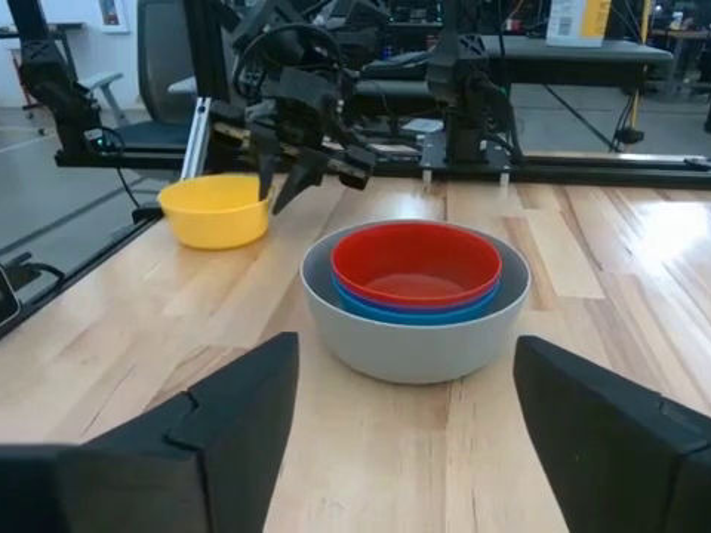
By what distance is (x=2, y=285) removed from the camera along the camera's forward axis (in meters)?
0.371

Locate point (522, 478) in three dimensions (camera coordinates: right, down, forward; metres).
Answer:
(0.088, 0.112, 0.248)

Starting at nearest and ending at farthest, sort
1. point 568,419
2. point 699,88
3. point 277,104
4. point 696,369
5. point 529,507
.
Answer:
1. point 568,419
2. point 529,507
3. point 696,369
4. point 277,104
5. point 699,88

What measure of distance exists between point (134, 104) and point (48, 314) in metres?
3.160

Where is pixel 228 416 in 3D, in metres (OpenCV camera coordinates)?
(-0.018, 0.021, 0.067)

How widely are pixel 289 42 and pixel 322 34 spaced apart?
35 mm

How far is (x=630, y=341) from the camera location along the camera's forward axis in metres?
0.347

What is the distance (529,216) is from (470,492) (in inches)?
15.42

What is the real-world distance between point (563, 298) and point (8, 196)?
3595mm

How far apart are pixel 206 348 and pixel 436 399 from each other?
169 millimetres

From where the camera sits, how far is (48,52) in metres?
0.681

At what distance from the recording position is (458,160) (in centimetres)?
68.0

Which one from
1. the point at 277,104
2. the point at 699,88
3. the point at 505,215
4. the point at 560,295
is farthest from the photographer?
the point at 699,88

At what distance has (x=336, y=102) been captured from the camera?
478 millimetres

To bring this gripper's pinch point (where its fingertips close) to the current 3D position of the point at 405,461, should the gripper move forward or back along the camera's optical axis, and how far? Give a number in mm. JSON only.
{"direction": "forward", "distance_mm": 152}

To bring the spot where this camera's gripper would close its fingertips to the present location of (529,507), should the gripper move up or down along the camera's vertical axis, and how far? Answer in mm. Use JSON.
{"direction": "down", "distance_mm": 101}

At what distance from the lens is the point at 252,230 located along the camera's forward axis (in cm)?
50.1

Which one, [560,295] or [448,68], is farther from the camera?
[448,68]

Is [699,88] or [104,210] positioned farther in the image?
[699,88]

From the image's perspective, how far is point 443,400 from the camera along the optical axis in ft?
0.985

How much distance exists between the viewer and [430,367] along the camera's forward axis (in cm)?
28.8

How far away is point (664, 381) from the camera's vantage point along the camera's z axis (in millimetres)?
310

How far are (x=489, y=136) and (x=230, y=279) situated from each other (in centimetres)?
43.5

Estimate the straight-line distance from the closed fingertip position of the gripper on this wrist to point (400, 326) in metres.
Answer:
0.158

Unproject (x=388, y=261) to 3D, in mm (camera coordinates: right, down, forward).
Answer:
(27, -4, 382)

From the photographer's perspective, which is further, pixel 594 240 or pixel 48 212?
pixel 48 212

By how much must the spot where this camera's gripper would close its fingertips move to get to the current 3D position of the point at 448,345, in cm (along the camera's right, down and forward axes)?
(4.0, 2.6, 16.7)
